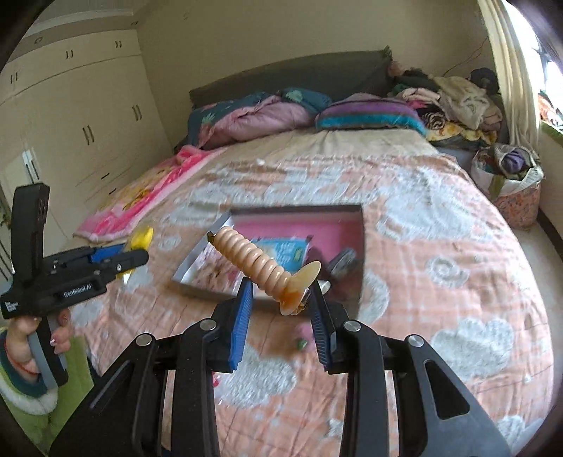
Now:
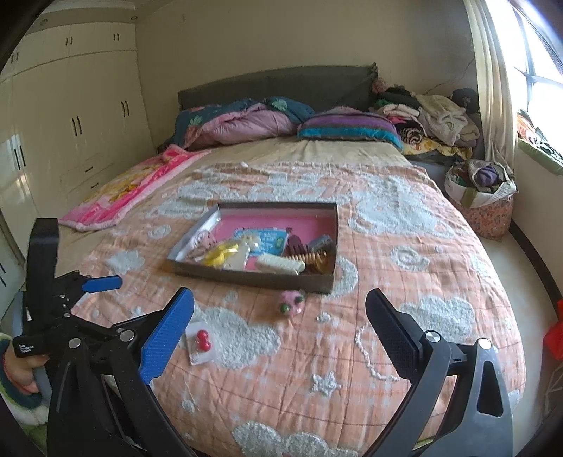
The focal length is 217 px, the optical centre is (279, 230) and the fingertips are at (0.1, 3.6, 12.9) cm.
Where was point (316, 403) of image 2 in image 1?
[330, 448]
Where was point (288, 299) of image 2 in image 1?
[305, 333]
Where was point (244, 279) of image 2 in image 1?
[257, 303]
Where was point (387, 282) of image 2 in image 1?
[422, 303]
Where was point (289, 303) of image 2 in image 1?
[306, 338]
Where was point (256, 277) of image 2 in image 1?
[269, 302]
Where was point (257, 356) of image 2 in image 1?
[269, 395]
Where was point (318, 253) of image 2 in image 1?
[342, 271]
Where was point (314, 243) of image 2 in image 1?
[337, 257]
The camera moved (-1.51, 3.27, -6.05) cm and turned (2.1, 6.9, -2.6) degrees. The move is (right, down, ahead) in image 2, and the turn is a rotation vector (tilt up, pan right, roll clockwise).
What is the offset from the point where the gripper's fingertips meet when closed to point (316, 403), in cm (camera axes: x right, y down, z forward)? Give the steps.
Match in image 1: (330, 448)
Lens distortion: too large to triangulate
Estimated depth: about 18.6 cm
Right of the camera: about 4.2 cm
Down from the camera: about 19.7 cm
Offset = (right, down, depth) - fingertips = (4.2, 19.7, 18.6) - (0.1, 3.6, 12.9) = (4.1, 16.1, 5.7) cm
Is that point where the fingertips would close? no
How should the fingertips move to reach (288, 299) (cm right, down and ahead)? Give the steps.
Match in image 1: (305, 333)
Lens distortion: too large to triangulate
Estimated depth: about 28.2 cm
Right of the camera: about 1.1 cm
Down from the camera: about 9.3 cm
Offset = (right, down, depth) - fingertips = (1.1, 9.3, 28.2) - (0.1, 3.6, 12.9) = (1.0, 5.7, 15.3) cm
Is that point where the fingertips would close? no
